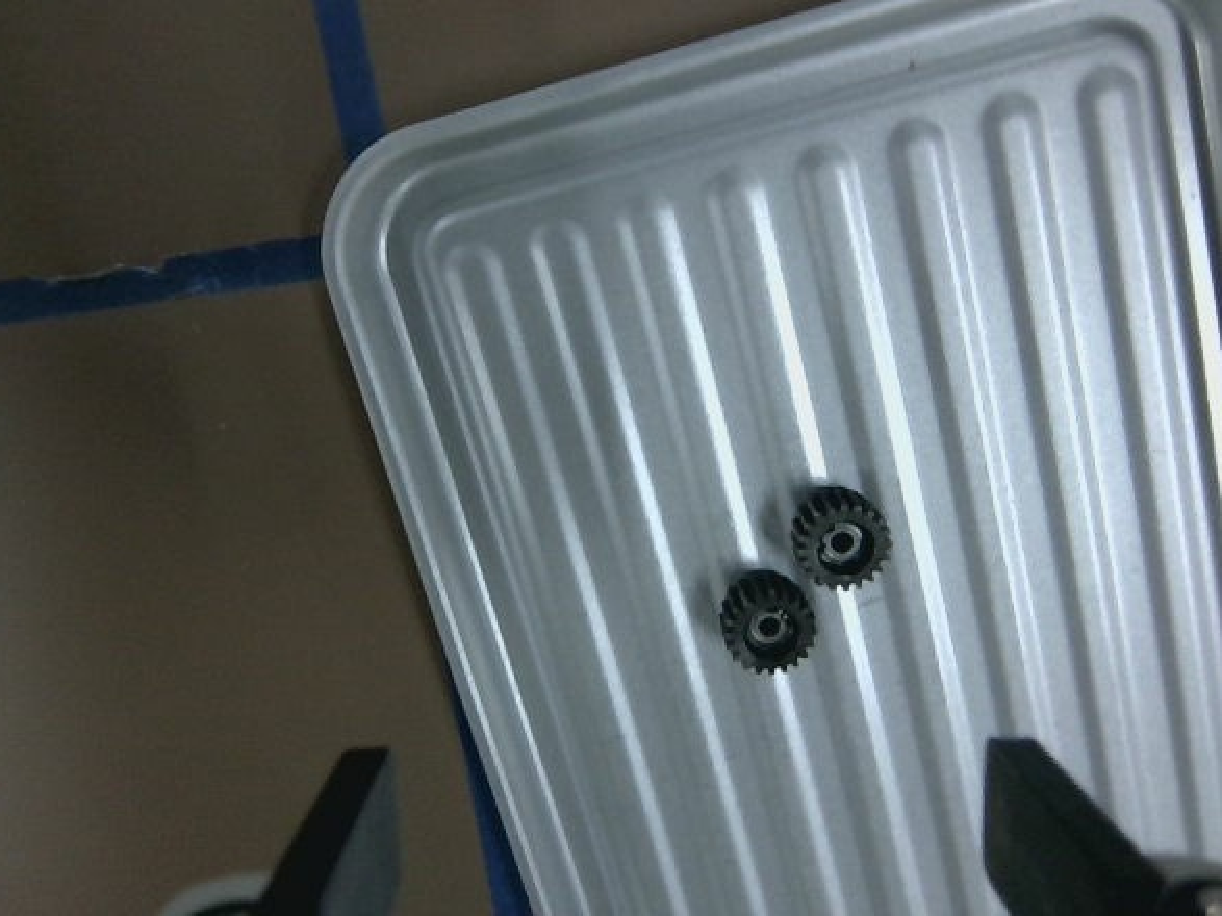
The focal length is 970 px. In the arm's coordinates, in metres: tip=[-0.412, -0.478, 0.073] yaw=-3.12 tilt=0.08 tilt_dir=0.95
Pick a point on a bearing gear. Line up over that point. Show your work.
Bearing gear: at (767, 619)
Spot straight below the gripper: (676, 602)
Error right in the picture ≈ 0.021 m
Error up in the picture ≈ -0.002 m
Picture right, in the arm's axes = (cos(yaw), sin(yaw)) = (cos(-3.12), sin(-3.12)) = (-1.000, -0.022)
Picture up, in the arm's axes = (-sin(yaw), cos(yaw)) = (0.022, -1.000)
Move = error right × picture right + error up × picture up = 0.021 × (-1.000, -0.022) + (-0.002) × (0.022, -1.000) = (-0.021, 0.002) m
Goal = tip + move = (-0.412, -0.478) + (-0.021, 0.002) = (-0.433, -0.476) m
Length of the move = √((-0.021)² + 0.002²) = 0.021 m
Lined up before the move (within 0.02 m)? 0.021 ≥ 0.02, so no
